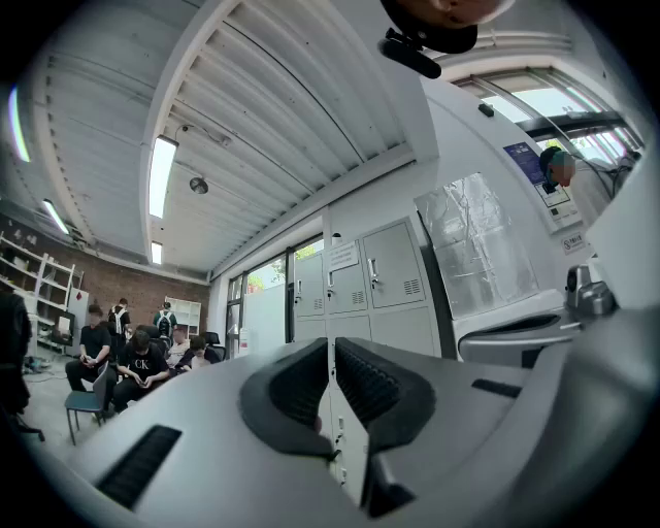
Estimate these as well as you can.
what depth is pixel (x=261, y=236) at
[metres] about 2.56 meters
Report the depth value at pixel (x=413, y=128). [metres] about 0.97 meters
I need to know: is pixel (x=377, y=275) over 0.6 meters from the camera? yes
